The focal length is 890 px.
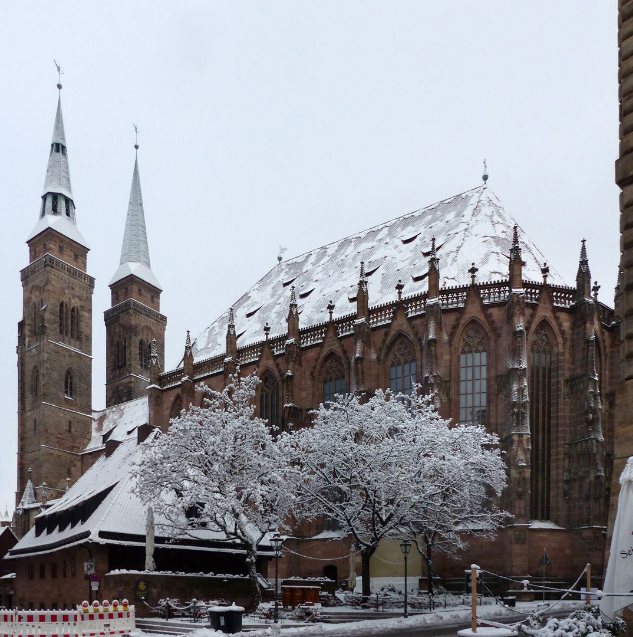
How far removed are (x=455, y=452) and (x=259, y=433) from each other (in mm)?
8441

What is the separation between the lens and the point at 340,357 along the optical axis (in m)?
49.3

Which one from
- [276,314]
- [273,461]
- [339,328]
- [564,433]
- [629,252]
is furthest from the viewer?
[276,314]

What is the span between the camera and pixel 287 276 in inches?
2532

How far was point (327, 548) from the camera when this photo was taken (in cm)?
4650

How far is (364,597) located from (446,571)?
9583 mm

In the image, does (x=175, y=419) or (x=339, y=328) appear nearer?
(x=175, y=419)

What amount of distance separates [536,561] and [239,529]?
14621 mm

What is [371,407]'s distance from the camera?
4191 cm

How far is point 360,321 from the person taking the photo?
4741 centimetres

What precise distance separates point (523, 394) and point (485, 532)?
646cm

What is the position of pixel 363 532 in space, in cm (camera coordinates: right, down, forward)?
(187, 854, 3575)

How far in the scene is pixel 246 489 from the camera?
110 feet

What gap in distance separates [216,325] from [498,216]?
929 inches

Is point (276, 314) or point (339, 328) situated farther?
point (276, 314)

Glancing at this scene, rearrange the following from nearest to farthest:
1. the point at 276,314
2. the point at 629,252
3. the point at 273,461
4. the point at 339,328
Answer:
1. the point at 629,252
2. the point at 273,461
3. the point at 339,328
4. the point at 276,314

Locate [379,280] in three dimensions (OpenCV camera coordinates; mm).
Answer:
(3770, -2262, 53188)

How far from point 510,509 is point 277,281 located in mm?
29796

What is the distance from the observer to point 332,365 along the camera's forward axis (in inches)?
1976

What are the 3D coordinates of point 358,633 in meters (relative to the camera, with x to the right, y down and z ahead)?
(1.14, 8.64, 24.56)

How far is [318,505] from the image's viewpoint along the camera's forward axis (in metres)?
37.9

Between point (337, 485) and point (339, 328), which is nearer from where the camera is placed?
point (337, 485)

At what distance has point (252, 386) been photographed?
4038 cm
